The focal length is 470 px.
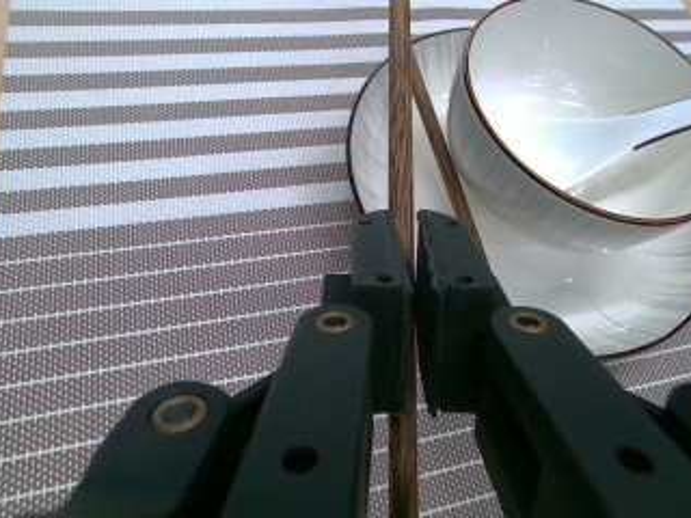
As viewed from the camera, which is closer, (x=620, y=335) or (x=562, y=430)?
(x=562, y=430)

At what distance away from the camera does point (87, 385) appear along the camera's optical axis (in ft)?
0.594

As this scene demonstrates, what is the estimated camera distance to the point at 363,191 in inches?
7.91

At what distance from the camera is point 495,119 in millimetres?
210

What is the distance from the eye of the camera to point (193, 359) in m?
0.189

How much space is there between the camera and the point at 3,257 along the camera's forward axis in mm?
198

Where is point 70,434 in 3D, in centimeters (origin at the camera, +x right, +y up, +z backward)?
(-9.9, -6.3, -17.4)

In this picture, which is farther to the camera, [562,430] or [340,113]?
[340,113]

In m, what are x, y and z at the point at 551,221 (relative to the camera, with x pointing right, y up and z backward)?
(0.074, 0.014, -0.164)

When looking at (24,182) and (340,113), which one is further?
(340,113)

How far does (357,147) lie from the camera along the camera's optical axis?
0.687ft

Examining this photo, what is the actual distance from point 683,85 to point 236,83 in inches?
8.38

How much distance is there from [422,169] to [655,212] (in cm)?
10.6

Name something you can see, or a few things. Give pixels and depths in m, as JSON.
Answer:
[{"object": "chopstick", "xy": [402, 130], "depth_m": 0.121}, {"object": "saucer", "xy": [659, 292], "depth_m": 0.207}]

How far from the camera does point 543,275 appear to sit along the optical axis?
21.6 centimetres

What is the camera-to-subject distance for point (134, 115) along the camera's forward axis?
0.234 metres

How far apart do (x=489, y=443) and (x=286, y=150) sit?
189 mm
